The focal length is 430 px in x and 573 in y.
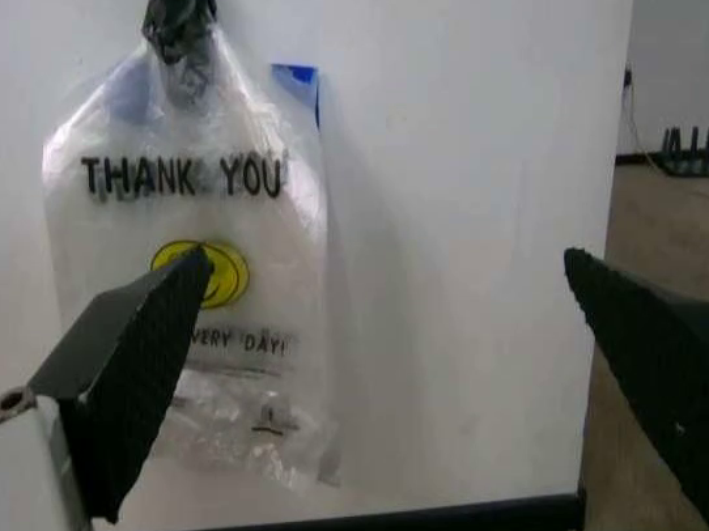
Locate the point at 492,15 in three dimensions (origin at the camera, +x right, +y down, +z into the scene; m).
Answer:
(0.156, -0.212, 0.480)

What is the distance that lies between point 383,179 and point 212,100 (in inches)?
8.14

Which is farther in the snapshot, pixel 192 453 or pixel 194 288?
pixel 192 453

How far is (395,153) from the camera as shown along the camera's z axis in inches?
20.07

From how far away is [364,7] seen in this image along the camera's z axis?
1.537 ft

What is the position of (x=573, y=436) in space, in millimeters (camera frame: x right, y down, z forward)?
(318, 186, 629)

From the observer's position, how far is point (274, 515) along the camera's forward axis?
62.4 centimetres

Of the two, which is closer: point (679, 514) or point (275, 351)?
point (275, 351)

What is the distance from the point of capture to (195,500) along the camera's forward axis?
23.89 inches

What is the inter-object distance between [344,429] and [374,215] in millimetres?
232

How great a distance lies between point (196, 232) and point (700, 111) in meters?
3.047

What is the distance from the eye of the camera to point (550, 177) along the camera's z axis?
53.1cm

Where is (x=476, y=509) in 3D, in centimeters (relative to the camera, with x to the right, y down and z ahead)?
(18.2, 27.3, 64.6)

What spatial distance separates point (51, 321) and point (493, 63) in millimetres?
596

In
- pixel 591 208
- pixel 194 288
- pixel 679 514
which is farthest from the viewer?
pixel 679 514

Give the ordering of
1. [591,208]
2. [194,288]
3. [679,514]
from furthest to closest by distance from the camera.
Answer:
[679,514] → [591,208] → [194,288]

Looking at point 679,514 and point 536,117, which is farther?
point 679,514

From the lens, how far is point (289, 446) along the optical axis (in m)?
0.463

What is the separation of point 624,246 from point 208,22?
66.71 inches

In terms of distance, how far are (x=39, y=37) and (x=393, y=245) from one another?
1.442 ft

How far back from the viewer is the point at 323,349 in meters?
0.435

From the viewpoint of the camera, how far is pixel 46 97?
0.466 m

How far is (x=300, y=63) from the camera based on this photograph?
477mm
